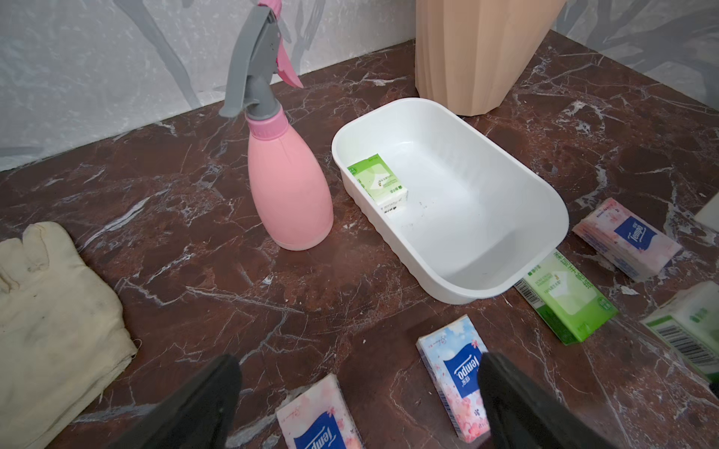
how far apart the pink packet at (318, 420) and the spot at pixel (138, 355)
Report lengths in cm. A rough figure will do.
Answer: 20 centimeters
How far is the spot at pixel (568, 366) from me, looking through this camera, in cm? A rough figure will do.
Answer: 23 centimeters
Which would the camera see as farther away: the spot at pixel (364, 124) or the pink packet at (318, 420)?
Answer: The spot at pixel (364, 124)
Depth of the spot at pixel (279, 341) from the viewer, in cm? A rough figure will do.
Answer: 25 centimeters
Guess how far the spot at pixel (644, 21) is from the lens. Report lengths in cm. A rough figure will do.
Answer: 50 centimeters
